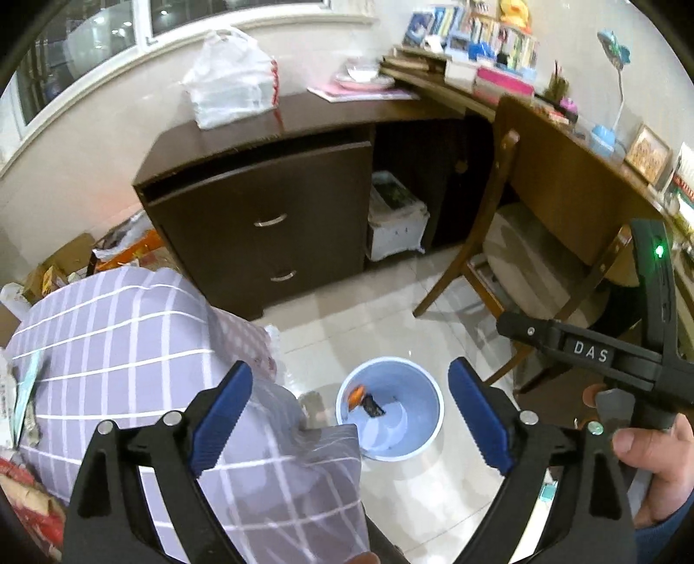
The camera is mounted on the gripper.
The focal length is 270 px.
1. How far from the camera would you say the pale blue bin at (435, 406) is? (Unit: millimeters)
565
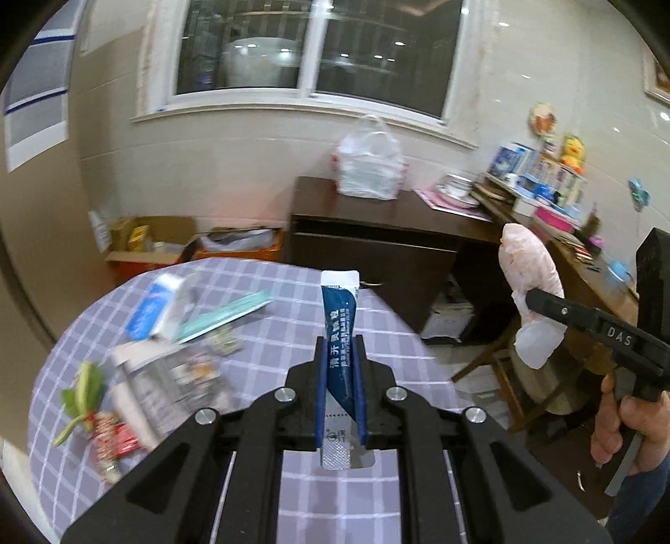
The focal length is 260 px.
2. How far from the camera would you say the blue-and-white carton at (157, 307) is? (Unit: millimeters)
280
